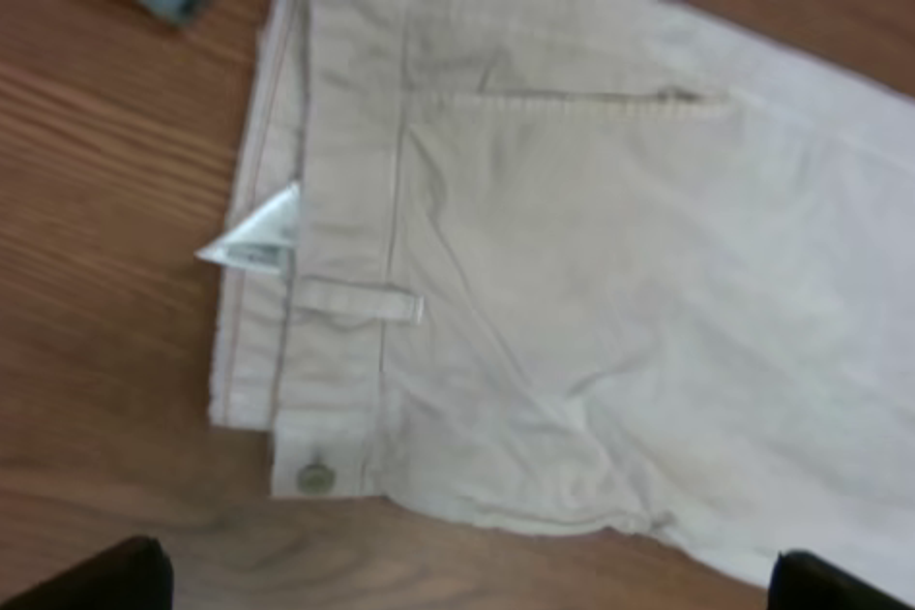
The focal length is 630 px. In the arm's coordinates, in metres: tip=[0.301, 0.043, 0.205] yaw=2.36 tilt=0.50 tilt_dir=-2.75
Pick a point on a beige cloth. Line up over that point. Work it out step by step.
Beige cloth: at (739, 359)
Where the gripper would land: (385, 429)
Gap right in the image ≈ 0.196 m
Gap up in the image ≈ 0.031 m
Image right, in the arm's axes = (cos(yaw), sin(yaw)) = (cos(2.36), sin(2.36)) = (-0.710, 0.704)
Image up, in the arm's axes = (-sin(yaw), cos(yaw)) = (-0.704, -0.710)
Move = gap right * image right + gap up * image up = 0.196 * (-0.710, 0.704) + 0.031 * (-0.704, -0.710) = (-0.161, 0.116) m
Target = tip + move = (0.301, 0.043) + (-0.161, 0.116) = (0.140, 0.159) m
Distance to move = sqrt((-0.161)^2 + 0.116^2) = 0.198 m
Lined up before the move (within 0.02 m)? 0.198 >= 0.02, so no
